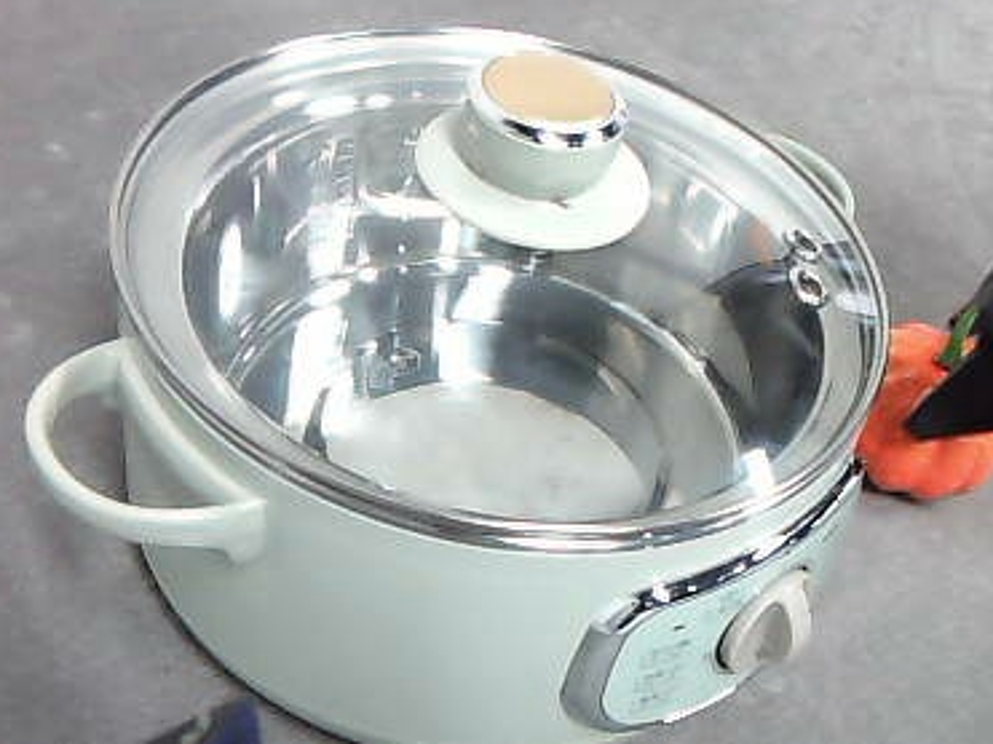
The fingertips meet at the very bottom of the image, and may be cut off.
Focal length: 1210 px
Relative to the gripper, is the orange pumpkin on the left?
no
am i left of the pot side handle at (228, 525)
no
How big is the gap between the gripper tips and the lid at (365, 276)?
approx. 36.5 cm
Is the pot side handle at (228, 525) beyond where the jaws end up after a 30 cm advance along their pointing direction?
no
